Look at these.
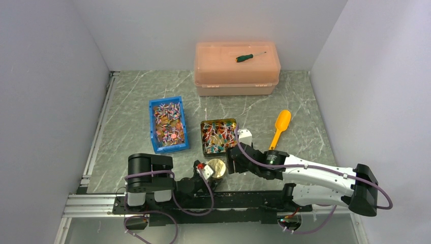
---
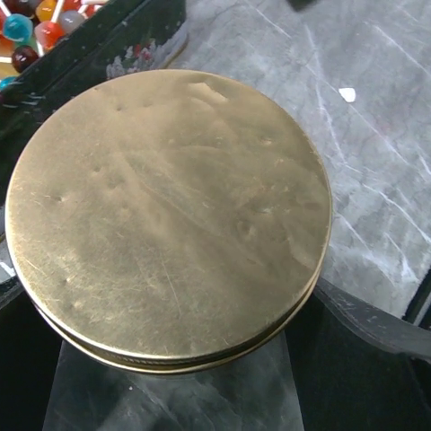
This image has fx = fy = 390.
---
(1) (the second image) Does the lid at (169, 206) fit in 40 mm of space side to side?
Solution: no
